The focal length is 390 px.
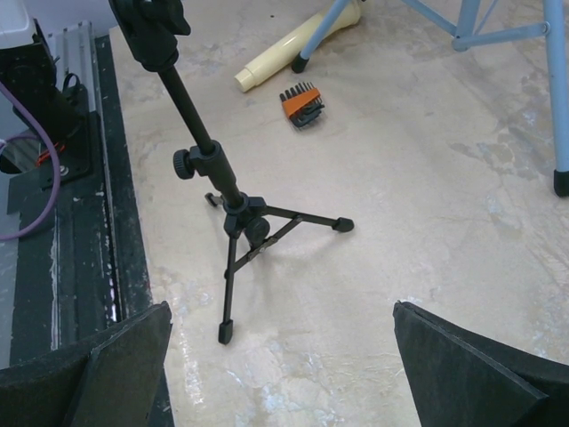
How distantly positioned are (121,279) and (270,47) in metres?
0.363

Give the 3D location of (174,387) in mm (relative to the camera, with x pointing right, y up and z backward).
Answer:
(-100, -158, -348)

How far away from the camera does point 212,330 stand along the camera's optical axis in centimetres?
37.0

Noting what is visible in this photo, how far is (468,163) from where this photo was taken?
417 mm

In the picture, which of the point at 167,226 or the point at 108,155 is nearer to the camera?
the point at 167,226

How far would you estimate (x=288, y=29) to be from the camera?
609 mm

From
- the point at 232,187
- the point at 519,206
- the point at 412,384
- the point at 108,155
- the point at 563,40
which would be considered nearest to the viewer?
the point at 412,384

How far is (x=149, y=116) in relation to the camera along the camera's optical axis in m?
0.559

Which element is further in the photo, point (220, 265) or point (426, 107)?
point (426, 107)

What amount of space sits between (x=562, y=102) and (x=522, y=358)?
1.144 feet

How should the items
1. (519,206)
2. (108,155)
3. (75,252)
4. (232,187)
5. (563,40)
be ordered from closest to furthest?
1. (232,187)
2. (563,40)
3. (519,206)
4. (75,252)
5. (108,155)

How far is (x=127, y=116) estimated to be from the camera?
568 millimetres

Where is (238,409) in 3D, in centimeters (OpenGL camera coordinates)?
(-3.9, -16.8, -32.7)

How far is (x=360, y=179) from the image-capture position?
1.418 ft

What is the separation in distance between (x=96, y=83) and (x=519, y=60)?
62.4cm

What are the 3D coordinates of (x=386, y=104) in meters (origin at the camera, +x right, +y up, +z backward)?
(0.128, 0.137, -0.486)

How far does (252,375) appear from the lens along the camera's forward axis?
340 millimetres

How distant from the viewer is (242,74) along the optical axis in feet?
1.738

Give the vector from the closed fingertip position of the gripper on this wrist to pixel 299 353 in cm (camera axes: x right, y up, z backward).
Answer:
(1.4, -8.7, -19.7)

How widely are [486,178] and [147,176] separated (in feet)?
1.313

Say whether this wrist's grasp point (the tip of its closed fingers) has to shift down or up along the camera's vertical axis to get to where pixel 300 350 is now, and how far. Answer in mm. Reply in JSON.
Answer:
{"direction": "down", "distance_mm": 85}

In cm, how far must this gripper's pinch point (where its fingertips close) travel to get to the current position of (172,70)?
14.2

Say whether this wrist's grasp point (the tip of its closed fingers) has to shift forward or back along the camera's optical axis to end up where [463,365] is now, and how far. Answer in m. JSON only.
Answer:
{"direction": "back", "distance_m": 0.056}

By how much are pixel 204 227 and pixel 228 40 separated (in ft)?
1.143

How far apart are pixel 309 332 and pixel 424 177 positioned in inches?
8.14

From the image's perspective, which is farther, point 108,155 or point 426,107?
point 108,155

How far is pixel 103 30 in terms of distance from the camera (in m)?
0.739
